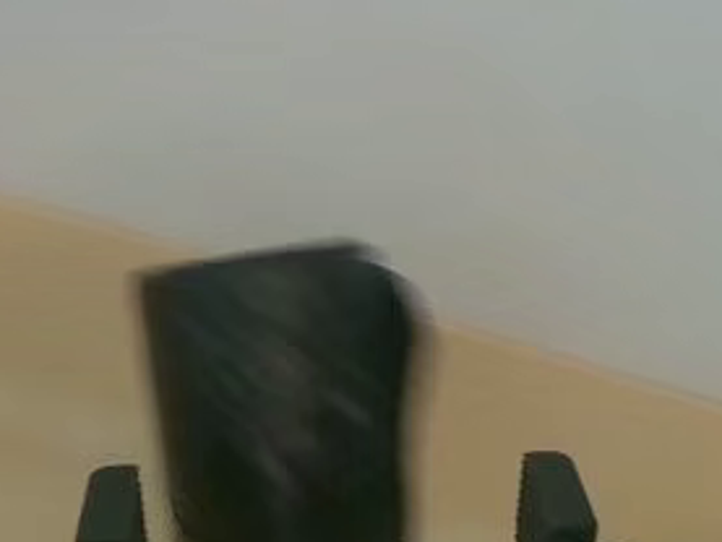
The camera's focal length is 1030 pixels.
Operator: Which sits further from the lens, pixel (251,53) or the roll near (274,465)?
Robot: pixel (251,53)
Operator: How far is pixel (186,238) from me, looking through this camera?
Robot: 331 mm
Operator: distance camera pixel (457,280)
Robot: 321 mm
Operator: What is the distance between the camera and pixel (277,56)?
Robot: 298 mm
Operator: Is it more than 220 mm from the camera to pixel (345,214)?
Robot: yes
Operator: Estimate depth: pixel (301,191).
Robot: 317 mm
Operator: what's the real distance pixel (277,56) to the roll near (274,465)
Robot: 172 mm
